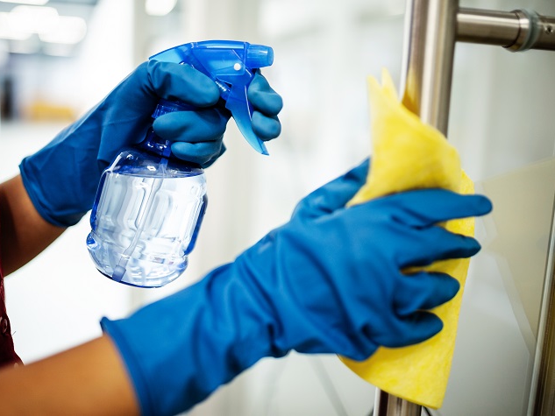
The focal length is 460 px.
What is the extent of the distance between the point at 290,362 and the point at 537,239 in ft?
2.55

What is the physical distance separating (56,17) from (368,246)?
6.66 metres

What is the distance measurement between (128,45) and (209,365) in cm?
149

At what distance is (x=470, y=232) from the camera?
471mm

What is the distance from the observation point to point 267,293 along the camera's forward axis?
0.41m

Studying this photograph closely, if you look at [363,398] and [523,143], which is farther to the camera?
[363,398]

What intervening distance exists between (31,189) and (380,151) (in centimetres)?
69

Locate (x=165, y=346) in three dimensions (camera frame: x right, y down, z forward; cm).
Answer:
(-10, 12, 39)

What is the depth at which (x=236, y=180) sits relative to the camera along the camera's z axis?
4.18 feet

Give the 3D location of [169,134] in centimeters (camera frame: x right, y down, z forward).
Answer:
(-15, -10, 63)

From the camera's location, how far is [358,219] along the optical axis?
0.39 meters

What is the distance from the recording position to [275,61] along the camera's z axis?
116cm

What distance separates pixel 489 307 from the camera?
0.64m

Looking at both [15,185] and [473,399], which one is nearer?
[473,399]

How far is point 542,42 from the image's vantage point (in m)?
0.43

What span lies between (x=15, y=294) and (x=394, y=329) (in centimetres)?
299

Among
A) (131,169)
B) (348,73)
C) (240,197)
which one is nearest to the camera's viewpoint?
(131,169)

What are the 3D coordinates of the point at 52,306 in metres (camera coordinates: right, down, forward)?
(-1.37, 0.60, 2.75)

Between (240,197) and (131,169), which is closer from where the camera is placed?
(131,169)

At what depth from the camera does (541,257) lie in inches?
23.0

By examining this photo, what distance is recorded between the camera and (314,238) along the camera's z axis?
40cm

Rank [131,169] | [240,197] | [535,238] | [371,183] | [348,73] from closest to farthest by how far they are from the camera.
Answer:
[371,183] → [535,238] → [131,169] → [348,73] → [240,197]

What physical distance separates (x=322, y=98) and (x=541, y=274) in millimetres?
631
